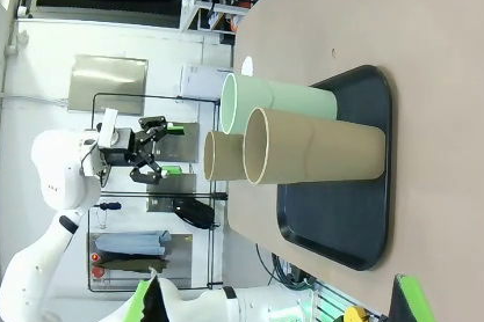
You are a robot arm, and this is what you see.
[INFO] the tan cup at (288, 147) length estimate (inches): 7
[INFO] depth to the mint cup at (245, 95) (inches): 21
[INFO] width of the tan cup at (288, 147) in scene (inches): 3
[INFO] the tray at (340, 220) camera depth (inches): 23
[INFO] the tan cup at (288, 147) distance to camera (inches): 17
